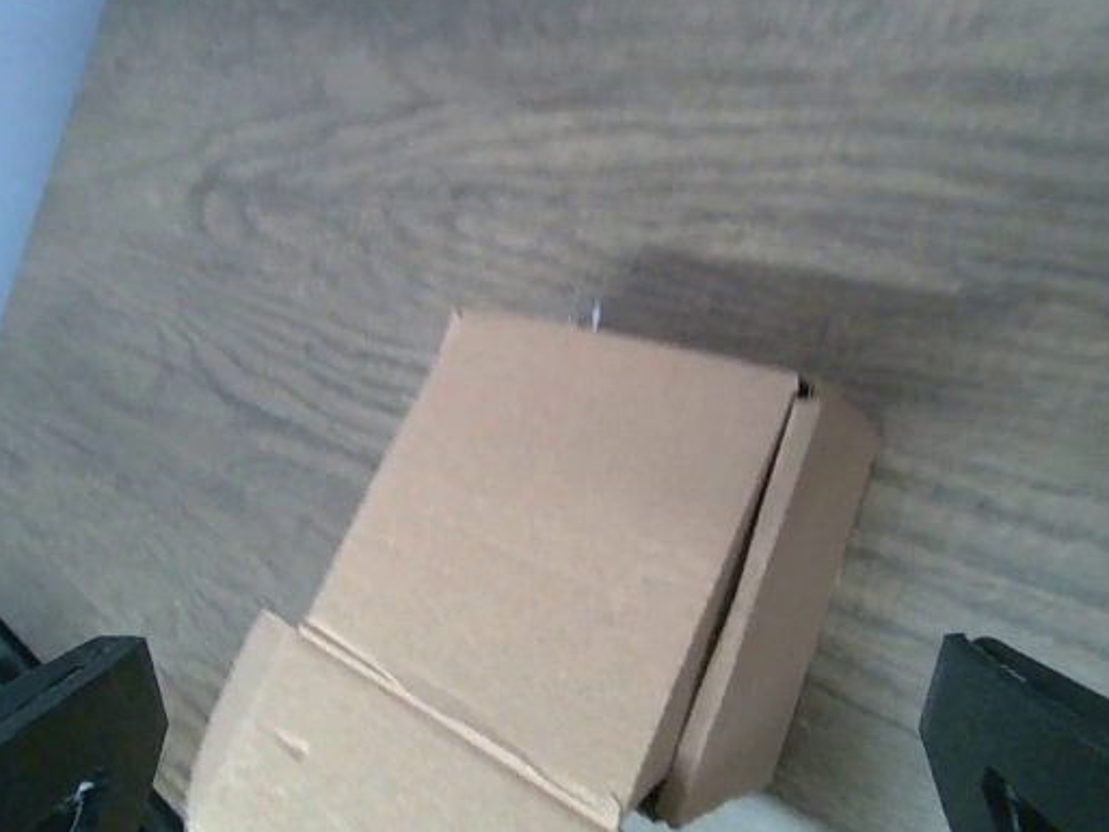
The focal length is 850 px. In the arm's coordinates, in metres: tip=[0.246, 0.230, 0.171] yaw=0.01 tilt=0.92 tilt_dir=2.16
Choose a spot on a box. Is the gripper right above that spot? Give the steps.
Box: pixel (560, 632)
Spot straight below the gripper: (900, 660)
Gap right in the picture ≈ -0.052 m
Gap up in the picture ≈ 0.007 m
Picture right, in the arm's axes = (cos(yaw), sin(yaw)) = (cos(0.01), sin(0.01)) = (1.000, 0.010)
Picture up, in the arm's axes = (-sin(yaw), cos(yaw)) = (-0.010, 1.000)
Move = gap right × picture right + gap up × picture up = -0.052 × (1.000, 0.010) + 0.007 × (-0.010, 1.000) = (-0.052, 0.006) m
Target = tip + move = (0.246, 0.230) + (-0.052, 0.006) = (0.194, 0.236) m
Length of the move = √((-0.052)² + 0.006²) = 0.052 m
Lined up (within 0.02 m)? 0.052 ≥ 0.02, so no
